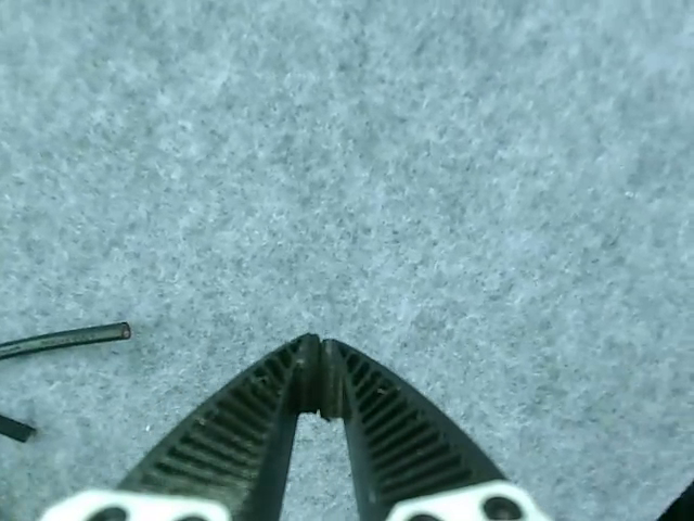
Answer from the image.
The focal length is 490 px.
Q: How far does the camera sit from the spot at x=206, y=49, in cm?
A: 13.8 centimeters
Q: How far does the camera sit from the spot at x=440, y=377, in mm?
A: 163 millimeters
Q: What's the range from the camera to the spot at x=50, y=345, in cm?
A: 15.1 centimeters
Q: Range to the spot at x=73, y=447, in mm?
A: 168 millimeters
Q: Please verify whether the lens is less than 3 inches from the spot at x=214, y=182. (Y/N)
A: N
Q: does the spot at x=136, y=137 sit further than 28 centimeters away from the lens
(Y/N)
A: N
